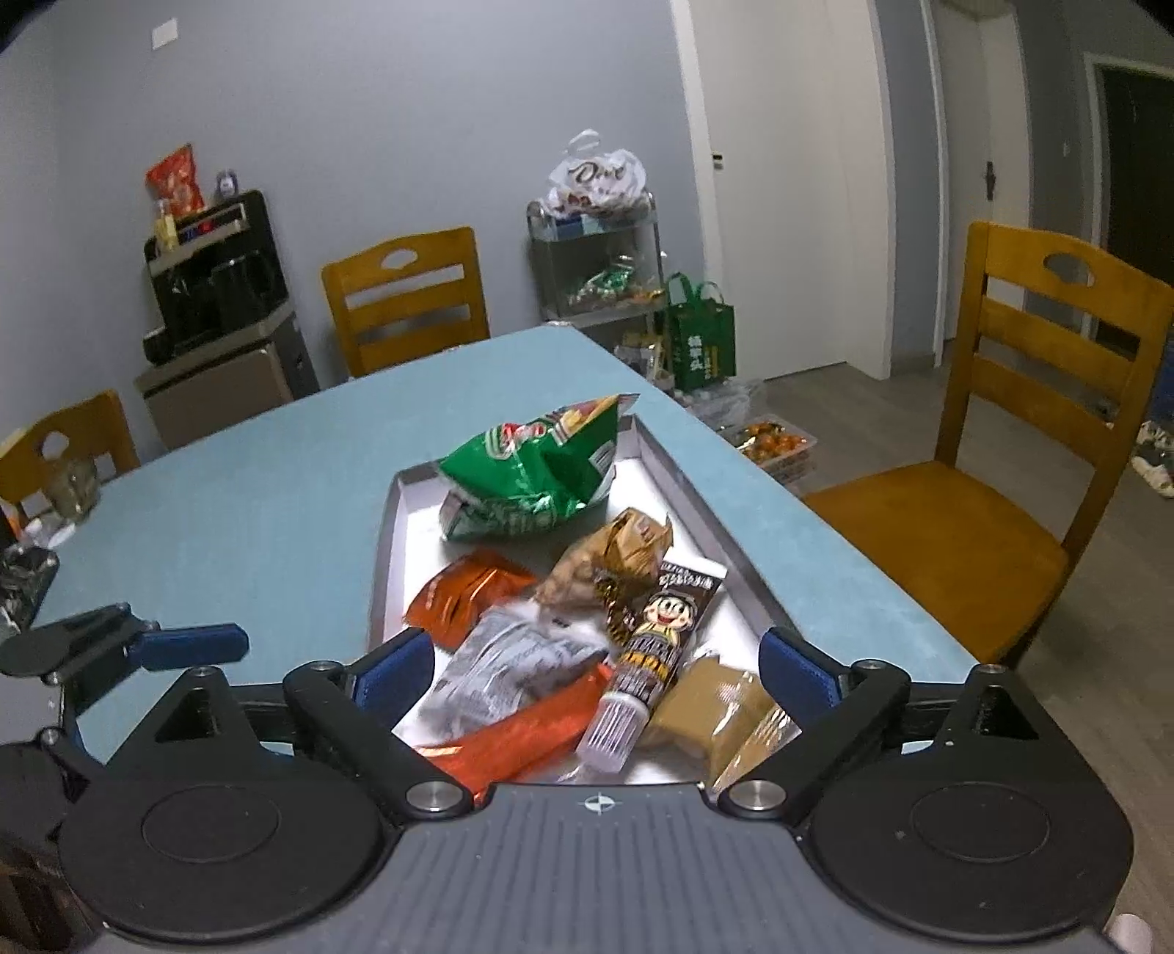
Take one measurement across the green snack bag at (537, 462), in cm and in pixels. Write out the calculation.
Physical size ≈ 6.2 cm
Endpoints: (527, 423), (555, 523)
Size in the image = √((555 − 527)² + (523 − 423)²) = 104 px
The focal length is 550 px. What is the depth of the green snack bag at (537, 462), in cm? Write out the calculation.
Depth = focal length × physical size / size in the image = 550 × 6.2 / 104 = 32.8 cm
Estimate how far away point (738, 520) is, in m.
0.36
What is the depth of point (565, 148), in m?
1.44
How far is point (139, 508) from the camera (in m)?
0.53
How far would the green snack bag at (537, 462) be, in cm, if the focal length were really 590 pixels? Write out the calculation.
Depth = focal length × physical size / size in the image = 590 × 6.2 / 104 = 35.2 cm
